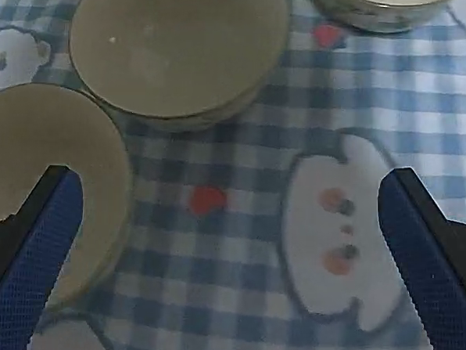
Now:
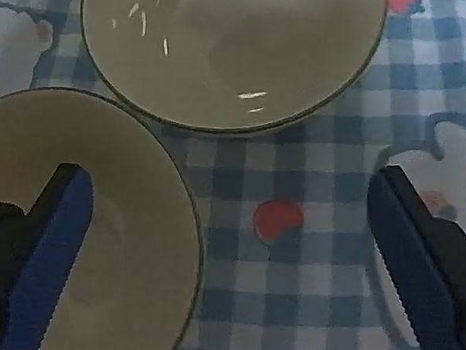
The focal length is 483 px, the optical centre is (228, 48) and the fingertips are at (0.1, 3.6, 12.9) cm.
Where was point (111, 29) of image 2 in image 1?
[92, 49]
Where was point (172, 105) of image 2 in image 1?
[134, 103]
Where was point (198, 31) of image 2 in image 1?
[158, 53]
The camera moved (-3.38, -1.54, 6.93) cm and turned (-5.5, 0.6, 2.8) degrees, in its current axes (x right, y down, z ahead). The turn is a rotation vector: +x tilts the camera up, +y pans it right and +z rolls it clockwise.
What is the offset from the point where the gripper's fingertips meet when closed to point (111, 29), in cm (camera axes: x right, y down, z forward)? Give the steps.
Same point in image 1: (92, 49)
Lens distortion: too large to triangulate
Depth by eye ≈ 20.1 cm
Right of the camera = (x − centre x) × depth / focal length = (111 − 228) × 20.1 / 483 = -4.9 cm
Down from the camera = (y − centre y) × depth / focal length = (29 − 48) × 20.1 / 483 = -0.8 cm
Offset = (right, down, depth) − fingertips = (-4.9, -0.8, 20.1) − (0.1, 3.6, 12.9) = (-5.0, -4.4, 7.2) cm
Between the fingers? no
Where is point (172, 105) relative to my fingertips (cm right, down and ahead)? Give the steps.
Same point in image 1: (134, 103)
Lens distortion: small
With the camera's turn undone = (134, 103) rotated by (5.5, -0.6, -2.8) degrees = (131, 61)
Disparity in y = 61 − 105 = -44 px
Pixels from centre = 61 − 48 = 13 px
Depth = (focal length × move down − pixels from centre × move ahead) / disparity = (483 × (-1.54) − 13 × 6.93) / (-44) = (-743.82 − 90.09) / (-44) = -833.91 / (-44) = 19.0 cm
Right of the camera = (x − centre x) × depth / focal length = (172 − 228) × 19.0 / 483 = -2.2 cm
Down from the camera = (y − centre y) × depth / focal length = (105 − 48) × 19.0 / 483 = 2.2 cm
Offset = (right, down, depth) − fingertips = (-2.2, 2.2, 19.0) − (0.1, 3.6, 12.9) = (-2.3, -1.4, 6.1) cm
Between the fingers? no
